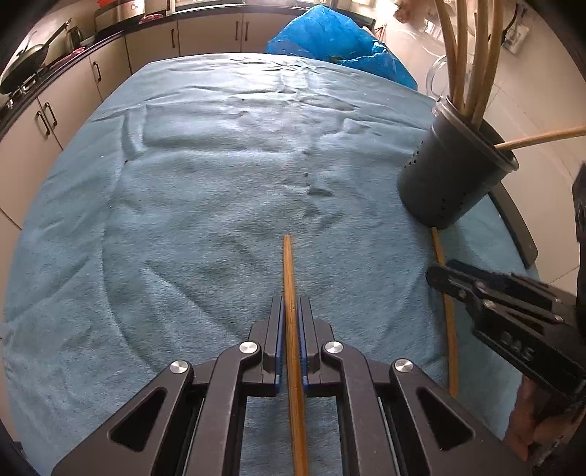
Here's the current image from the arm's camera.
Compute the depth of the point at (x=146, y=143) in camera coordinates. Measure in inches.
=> The camera is 6.7 in from the point at (x=146, y=143).
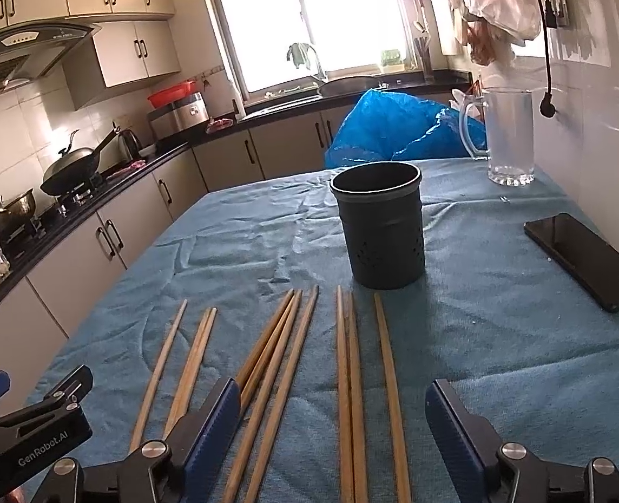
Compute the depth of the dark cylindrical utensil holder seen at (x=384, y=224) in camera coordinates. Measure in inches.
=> The camera is 10.6 in from the dark cylindrical utensil holder seen at (x=384, y=224).
